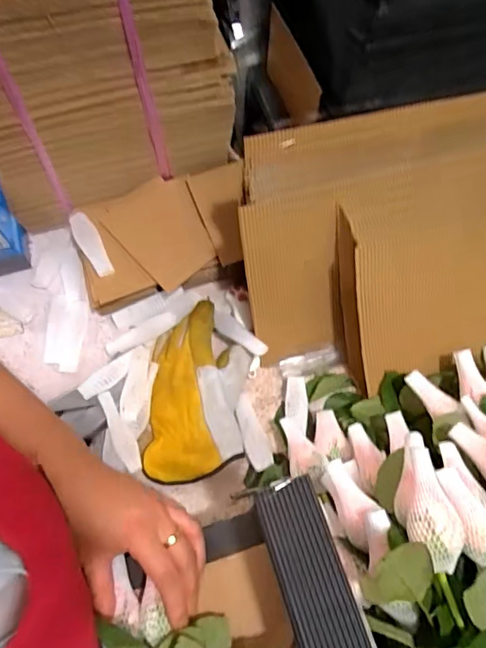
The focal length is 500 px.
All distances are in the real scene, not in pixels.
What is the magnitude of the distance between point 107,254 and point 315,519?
40.8 centimetres

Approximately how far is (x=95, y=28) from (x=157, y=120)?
0.128 metres

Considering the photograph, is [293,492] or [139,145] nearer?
[293,492]

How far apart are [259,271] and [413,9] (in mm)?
270

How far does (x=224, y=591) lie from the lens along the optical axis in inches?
15.61

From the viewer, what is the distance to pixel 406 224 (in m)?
0.487

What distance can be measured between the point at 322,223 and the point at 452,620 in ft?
1.088

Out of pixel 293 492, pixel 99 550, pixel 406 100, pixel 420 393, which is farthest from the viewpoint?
pixel 420 393

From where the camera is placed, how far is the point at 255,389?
1.871ft

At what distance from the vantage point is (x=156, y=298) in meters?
0.602

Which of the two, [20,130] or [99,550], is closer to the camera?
[99,550]

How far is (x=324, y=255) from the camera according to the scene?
1.670 ft

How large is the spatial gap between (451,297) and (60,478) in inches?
16.36

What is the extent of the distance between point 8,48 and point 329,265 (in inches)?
14.45

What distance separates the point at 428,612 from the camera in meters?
0.322

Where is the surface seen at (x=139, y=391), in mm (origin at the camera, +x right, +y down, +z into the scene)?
(-110, 72, 529)

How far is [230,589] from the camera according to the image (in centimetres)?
39.7

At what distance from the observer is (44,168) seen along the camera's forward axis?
0.572 m

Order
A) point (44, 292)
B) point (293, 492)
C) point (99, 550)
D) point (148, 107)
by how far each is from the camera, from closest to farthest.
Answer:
point (293, 492), point (99, 550), point (148, 107), point (44, 292)

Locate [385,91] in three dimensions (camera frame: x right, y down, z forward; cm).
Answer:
(12.3, -20.2, 43.0)

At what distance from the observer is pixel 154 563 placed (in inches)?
14.10

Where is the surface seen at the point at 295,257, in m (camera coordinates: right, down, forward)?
(0.054, -0.069, 0.515)

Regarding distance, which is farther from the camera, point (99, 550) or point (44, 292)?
point (44, 292)
